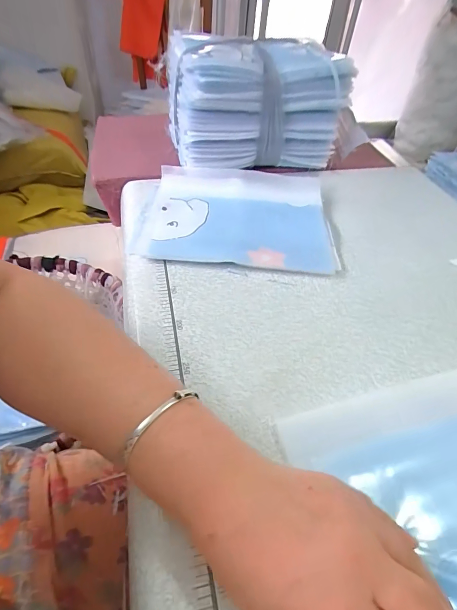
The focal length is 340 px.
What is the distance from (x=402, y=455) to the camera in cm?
25.8

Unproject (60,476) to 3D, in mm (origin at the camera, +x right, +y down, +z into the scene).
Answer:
(-167, 170, 338)

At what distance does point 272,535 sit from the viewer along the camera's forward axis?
6.89 inches

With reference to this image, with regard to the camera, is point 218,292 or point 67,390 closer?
point 67,390

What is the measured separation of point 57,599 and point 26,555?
0.051 meters

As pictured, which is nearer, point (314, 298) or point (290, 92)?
point (314, 298)

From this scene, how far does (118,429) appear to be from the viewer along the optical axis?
0.202 meters

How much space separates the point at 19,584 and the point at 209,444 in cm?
23.3

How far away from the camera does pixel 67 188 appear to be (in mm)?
1573

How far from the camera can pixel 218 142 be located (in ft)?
1.641

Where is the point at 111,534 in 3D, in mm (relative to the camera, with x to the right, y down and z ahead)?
(-106, 208, 310)

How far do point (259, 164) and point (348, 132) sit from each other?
0.147 m

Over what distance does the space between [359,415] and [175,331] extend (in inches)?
7.05

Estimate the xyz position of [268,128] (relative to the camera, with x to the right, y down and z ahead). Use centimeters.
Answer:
(5.7, -25.5, 49.7)

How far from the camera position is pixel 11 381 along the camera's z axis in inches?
8.93

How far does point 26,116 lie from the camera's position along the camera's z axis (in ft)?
5.126

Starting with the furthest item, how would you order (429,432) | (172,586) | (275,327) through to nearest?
(275,327) > (429,432) > (172,586)

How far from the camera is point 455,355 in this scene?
1.084ft

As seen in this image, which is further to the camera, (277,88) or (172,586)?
(277,88)

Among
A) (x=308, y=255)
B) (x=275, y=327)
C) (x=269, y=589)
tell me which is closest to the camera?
(x=269, y=589)

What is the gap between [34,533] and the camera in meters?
0.301

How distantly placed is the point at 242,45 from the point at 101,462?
56.1 centimetres

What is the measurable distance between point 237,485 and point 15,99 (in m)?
1.938
